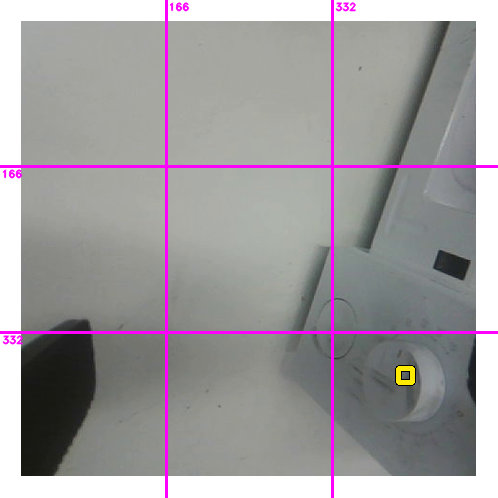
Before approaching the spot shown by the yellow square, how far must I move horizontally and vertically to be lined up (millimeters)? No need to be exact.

Right by 58 mm and down by 70 mm.

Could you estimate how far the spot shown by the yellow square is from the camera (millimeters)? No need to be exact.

221 mm.

